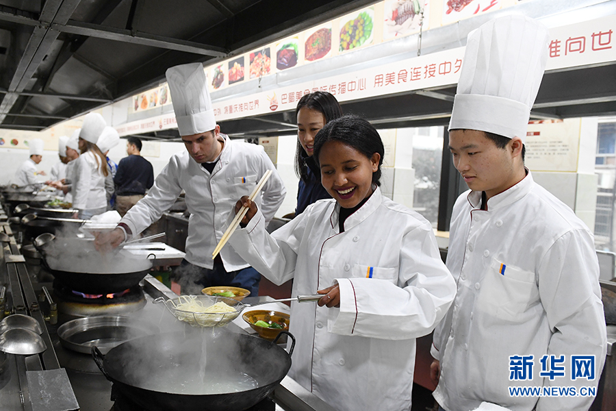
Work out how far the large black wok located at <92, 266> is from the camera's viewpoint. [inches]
The depth is 93.9 inches.

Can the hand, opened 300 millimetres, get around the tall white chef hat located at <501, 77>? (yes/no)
yes

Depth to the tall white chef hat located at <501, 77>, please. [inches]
72.0 inches from the camera.

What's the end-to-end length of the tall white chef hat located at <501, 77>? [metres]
It comes to about 0.359 metres.

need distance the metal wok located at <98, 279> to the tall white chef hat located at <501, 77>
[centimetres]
Close to 145.9 centimetres.

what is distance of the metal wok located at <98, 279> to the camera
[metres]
It's roughly 2.095 metres from the lens.

